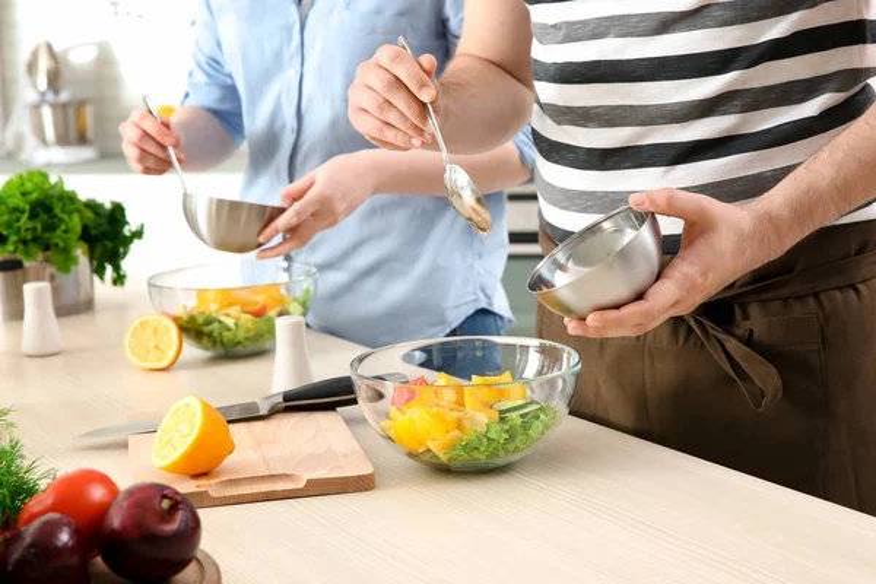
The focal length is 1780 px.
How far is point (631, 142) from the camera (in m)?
1.80
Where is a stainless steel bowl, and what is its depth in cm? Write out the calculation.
Pixel: (600, 264)
Opposite edges: (538, 300), (659, 231)
Span in the image = sqrt((659 - 538)^2 + (300 - 231)^2) = 139 px
True span: about 11.8 cm
Distance from the camera = focal length * true span / span in the image = 1780 * 11.8 / 139 = 151.1 cm
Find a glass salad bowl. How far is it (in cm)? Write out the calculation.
Pixel: (467, 396)
Opposite edges: (359, 402), (573, 393)
Span in the image = sqrt((573 - 359)^2 + (402 - 393)^2) = 214 px
True span: about 18.4 cm
Distance from the camera = focal length * true span / span in the image = 1780 * 18.4 / 214 = 153.0 cm
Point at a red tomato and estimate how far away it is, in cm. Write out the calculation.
Pixel: (75, 502)
Opposite edges: (21, 511), (117, 495)
Span in the image = sqrt((117 - 21)^2 + (511 - 495)^2) = 97 px
True span: about 6.9 cm
Distance from the camera = focal length * true span / span in the image = 1780 * 6.9 / 97 = 126.6 cm
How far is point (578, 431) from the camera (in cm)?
167.9
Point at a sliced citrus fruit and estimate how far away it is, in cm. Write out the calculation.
Pixel: (191, 438)
Opposite edges: (155, 466), (221, 416)
Span in the image = sqrt((221 - 155)^2 + (466 - 416)^2) = 83 px
True span: about 7.0 cm
Distance from the camera = focal length * true span / span in the image = 1780 * 7.0 / 83 = 150.1 cm
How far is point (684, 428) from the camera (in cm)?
182.5
